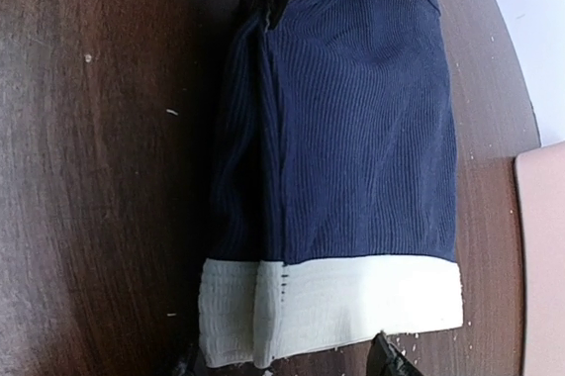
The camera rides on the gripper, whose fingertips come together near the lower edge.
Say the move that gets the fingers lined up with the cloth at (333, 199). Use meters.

0.017 to the right / 0.031 up

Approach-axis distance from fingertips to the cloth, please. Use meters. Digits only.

0.050

